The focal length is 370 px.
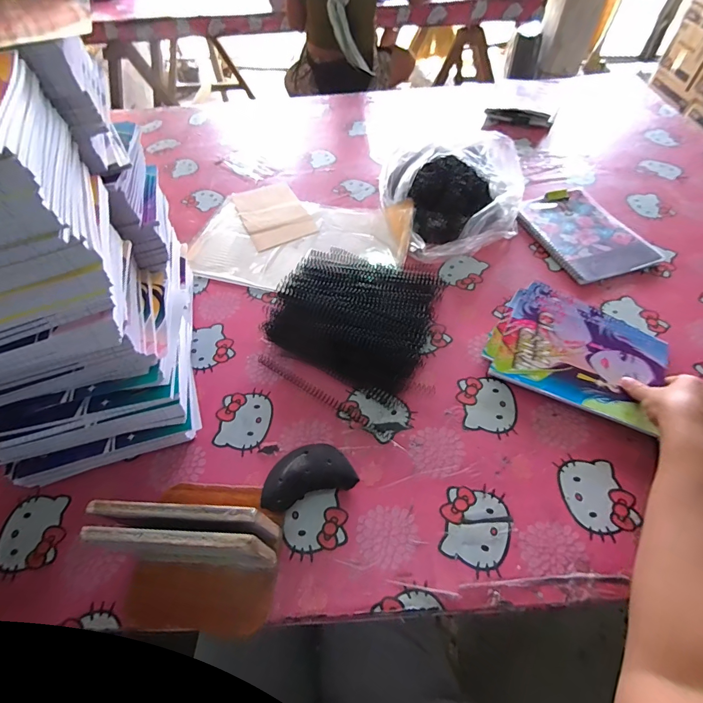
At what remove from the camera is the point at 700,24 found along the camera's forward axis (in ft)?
6.032

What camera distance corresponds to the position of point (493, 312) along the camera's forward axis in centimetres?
57.4

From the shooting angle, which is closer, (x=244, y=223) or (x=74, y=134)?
(x=74, y=134)

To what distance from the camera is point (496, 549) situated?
0.392 m

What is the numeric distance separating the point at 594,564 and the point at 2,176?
584 mm

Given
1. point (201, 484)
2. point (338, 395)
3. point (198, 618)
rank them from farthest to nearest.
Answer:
point (338, 395), point (201, 484), point (198, 618)

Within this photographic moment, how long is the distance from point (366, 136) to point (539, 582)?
0.938 meters

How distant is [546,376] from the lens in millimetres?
483

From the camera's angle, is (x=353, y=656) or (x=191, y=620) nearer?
(x=191, y=620)

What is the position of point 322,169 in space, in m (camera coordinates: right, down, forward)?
(-0.066, -0.410, 0.837)

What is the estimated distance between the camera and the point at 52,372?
374 millimetres

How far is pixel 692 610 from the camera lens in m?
0.274

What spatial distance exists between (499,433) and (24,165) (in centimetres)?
50.0

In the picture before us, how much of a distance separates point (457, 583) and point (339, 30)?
1714 millimetres

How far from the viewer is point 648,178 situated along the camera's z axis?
76.2 centimetres

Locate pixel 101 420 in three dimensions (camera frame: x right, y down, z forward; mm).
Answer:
(-270, 74, 402)

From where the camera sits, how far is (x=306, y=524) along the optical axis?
41.5cm

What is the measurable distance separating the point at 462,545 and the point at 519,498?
0.086 metres

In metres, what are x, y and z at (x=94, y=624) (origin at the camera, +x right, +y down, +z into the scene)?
(-0.258, 0.274, 0.372)

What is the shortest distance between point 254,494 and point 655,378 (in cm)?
51.7

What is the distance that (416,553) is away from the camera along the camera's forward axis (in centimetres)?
39.5

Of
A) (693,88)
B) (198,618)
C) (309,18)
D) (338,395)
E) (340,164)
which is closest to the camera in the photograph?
(198,618)

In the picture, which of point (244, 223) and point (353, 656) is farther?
point (244, 223)
